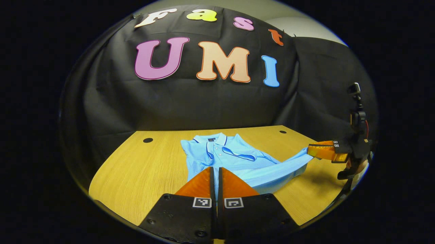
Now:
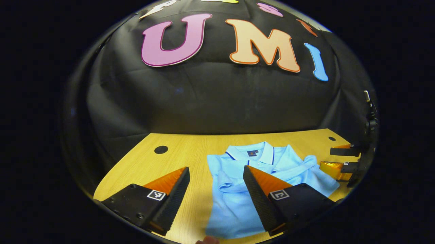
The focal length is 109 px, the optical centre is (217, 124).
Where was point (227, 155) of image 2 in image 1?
[194, 140]
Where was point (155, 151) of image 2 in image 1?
[144, 141]
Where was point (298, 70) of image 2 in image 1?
[248, 81]
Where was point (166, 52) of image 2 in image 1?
[154, 69]
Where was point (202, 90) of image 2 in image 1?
[177, 98]
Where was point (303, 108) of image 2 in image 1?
[255, 109]
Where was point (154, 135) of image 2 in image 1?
[139, 132]
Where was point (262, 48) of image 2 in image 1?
[221, 67]
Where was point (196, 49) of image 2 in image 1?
[175, 69]
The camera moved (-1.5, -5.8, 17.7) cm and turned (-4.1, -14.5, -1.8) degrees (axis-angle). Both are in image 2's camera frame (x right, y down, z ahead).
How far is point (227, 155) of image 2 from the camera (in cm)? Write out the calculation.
In image 1: (194, 140)
Lens distortion: too large to triangulate
Estimated depth ≈ 31.0 cm
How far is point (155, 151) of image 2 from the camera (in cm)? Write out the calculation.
In image 1: (144, 141)
Lens distortion: too large to triangulate
Estimated depth ≈ 32.4 cm
